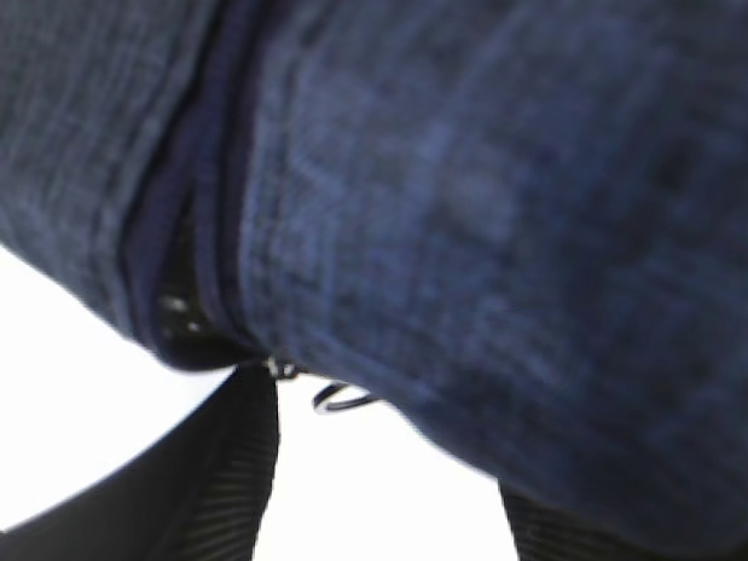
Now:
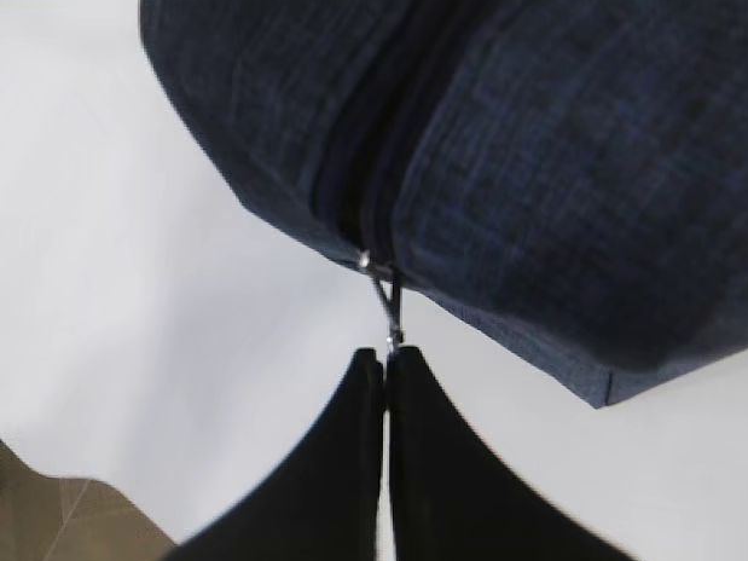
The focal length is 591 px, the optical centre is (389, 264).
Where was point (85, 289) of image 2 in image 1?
[73, 384]
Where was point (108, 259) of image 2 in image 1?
[92, 349]
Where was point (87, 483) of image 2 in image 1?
out of view
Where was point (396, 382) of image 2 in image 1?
on the gripper
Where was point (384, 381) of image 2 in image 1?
on the gripper
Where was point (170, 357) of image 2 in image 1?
hidden
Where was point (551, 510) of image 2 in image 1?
on the gripper
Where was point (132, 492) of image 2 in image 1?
out of view
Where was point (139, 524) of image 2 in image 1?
out of view
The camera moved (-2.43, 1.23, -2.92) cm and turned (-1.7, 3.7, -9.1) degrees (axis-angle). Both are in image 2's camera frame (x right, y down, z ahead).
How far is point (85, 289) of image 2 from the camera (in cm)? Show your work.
Match in image 1: (73, 384)
Lens distortion: small
Without the rotation = (73, 384) rotated by (1.7, -3.7, 9.1) degrees = (9, 314)
Disparity in x = 9 - 85 = -76 px
Pixels from centre = 9 - 389 = -380 px
Depth = (focal length * move right - pixels from centre * move ahead) / disparity = (591 * (-2.43) - (-380) * (-2.92)) / (-76) = (-1436.13 - 1109.6) / (-76) = -2545.73 / (-76) = 33.5 cm
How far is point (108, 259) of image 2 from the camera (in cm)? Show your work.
Match in image 1: (92, 349)
Lens distortion: small
Without the rotation = (92, 349) rotated by (1.7, -3.7, 9.1) degrees = (35, 281)
Disparity in x = 35 - 108 = -73 px
Pixels from centre = 35 - 389 = -354 px
Depth = (focal length * move right - pixels from centre * move ahead) / disparity = (591 * (-2.43) - (-354) * (-2.92)) / (-73) = (-1436.13 - 1033.68) / (-73) = -2469.81 / (-73) = 33.8 cm
